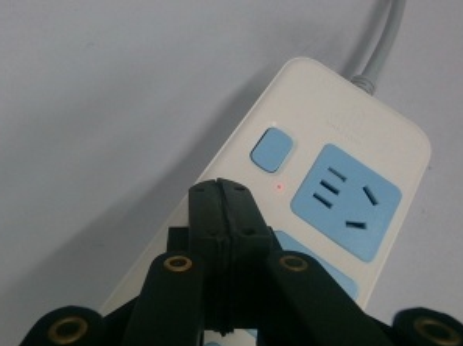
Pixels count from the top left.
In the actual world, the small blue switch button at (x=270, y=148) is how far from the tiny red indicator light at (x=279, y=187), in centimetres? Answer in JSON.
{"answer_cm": 1.5}
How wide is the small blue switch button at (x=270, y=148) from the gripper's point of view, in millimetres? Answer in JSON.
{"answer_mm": 11}
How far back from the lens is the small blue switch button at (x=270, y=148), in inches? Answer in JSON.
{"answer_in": 4.9}
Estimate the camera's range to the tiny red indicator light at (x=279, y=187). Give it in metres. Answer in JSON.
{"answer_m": 0.121}
